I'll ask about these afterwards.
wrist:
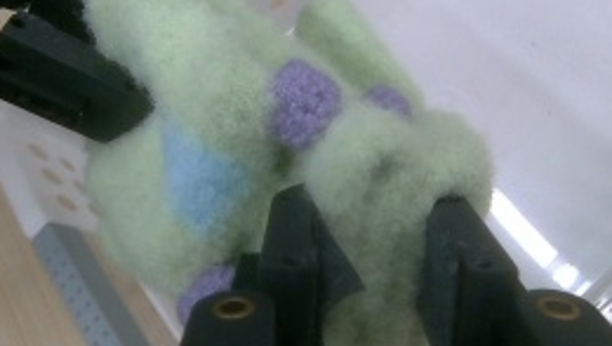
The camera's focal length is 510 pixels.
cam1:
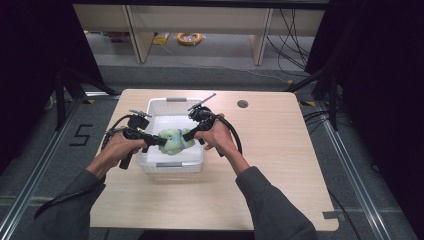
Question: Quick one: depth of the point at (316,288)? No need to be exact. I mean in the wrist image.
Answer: 7 cm or so.

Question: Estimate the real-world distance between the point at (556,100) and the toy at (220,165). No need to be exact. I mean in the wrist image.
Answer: approx 17 cm

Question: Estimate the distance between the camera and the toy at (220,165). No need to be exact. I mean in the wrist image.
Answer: It's 11 cm away.

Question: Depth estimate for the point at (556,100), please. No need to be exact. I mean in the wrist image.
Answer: It's 22 cm away.

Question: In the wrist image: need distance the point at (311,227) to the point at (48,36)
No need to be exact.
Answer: 8 cm or so.

